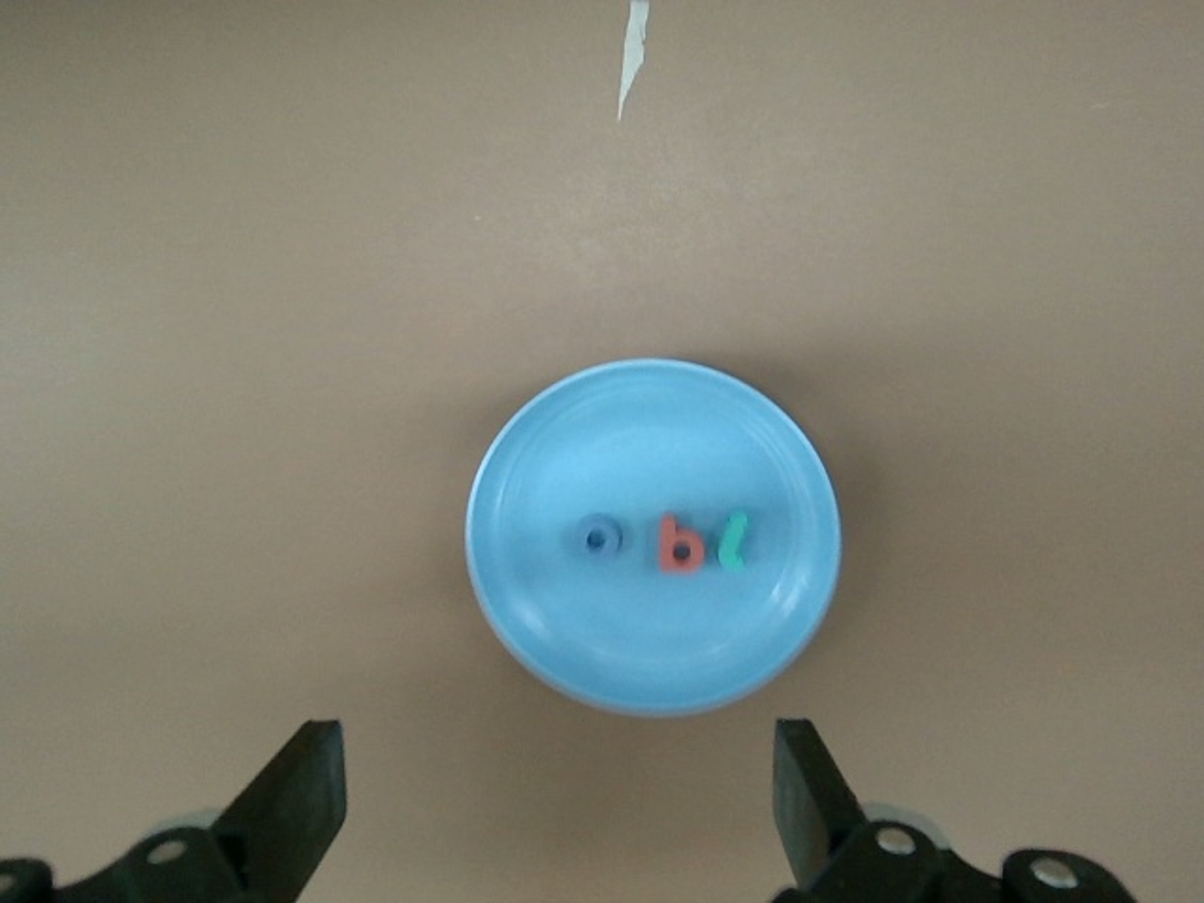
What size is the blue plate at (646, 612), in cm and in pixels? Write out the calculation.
Actual span ≈ 19.5 cm
Edges: (467, 537), (839, 537)
Span in the image = 839 − 467 = 372 px
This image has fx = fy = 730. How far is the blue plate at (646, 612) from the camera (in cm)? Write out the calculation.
Distance = focal length × actual span ÷ span in the image = 730 × 19.5 ÷ 372 = 38.3 cm
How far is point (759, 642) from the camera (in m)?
0.403
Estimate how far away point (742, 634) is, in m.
0.407
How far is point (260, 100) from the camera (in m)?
0.368
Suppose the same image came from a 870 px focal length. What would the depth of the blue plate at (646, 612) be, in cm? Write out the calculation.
Distance = focal length × actual span ÷ span in the image = 870 × 19.5 ÷ 372 = 45.6 cm
